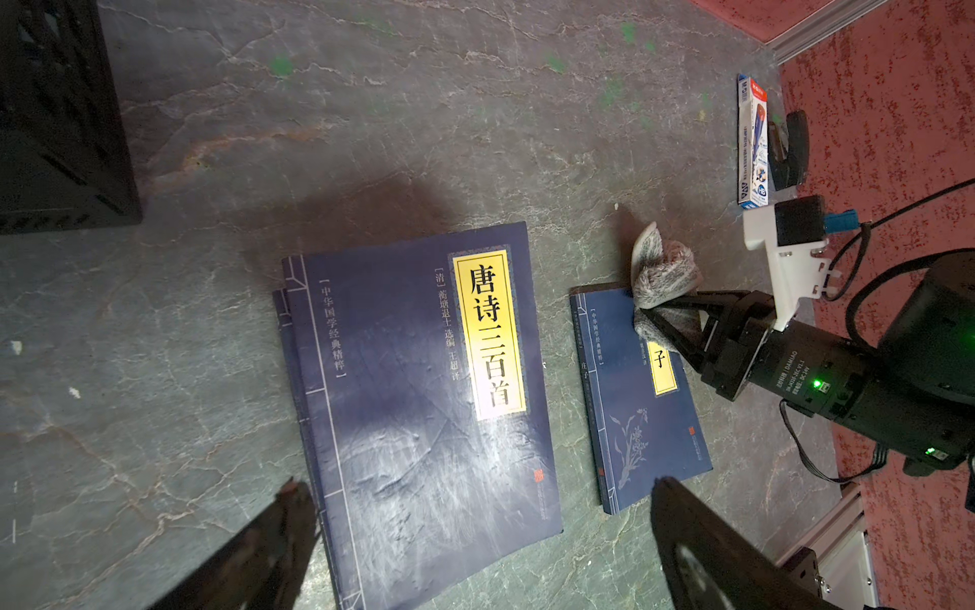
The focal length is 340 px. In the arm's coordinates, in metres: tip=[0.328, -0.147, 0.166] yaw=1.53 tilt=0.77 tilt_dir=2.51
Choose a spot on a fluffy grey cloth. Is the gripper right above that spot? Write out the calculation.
Fluffy grey cloth: at (665, 274)
Going straight down, the gripper lands at: (393, 428)
Gap right in the image ~ 0.245 m
Gap up in the image ~ 0.104 m
Image right, in the arm's axes = (cos(yaw), sin(yaw)) = (cos(1.53), sin(1.53)) = (0.041, 0.999)
Image up, in the arm's axes = (-sin(yaw), cos(yaw)) = (-0.999, 0.041)
Move = gap right * image right + gap up * image up = 0.245 * (0.041, 0.999) + 0.104 * (-0.999, 0.041) = (-0.094, 0.249) m
Target = tip + move = (0.328, -0.147) + (-0.094, 0.249) = (0.234, 0.102) m
Distance to move = sqrt((-0.094)**2 + 0.249**2) = 0.266 m
Lined up (within 0.02 m)? 0.266 >= 0.02, so no
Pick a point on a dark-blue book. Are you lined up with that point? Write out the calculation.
Dark-blue book: at (645, 426)
Going straight down, the gripper lands at: (393, 428)
Gap right in the image ~ 0.254 m
Gap up in the image ~ -0.029 m
Image right, in the arm's axes = (cos(yaw), sin(yaw)) = (cos(1.53), sin(1.53)) = (0.041, 0.999)
Image up, in the arm's axes = (-sin(yaw), cos(yaw)) = (-0.999, 0.041)
Move = gap right * image right + gap up * image up = 0.254 * (0.041, 0.999) + (-0.029) * (-0.999, 0.041) = (0.039, 0.253) m
Target = tip + move = (0.328, -0.147) + (0.039, 0.253) = (0.367, 0.106) m
Distance to move = sqrt(0.039**2 + 0.253**2) = 0.256 m
Lined up (within 0.02 m)? 0.256 >= 0.02, so no
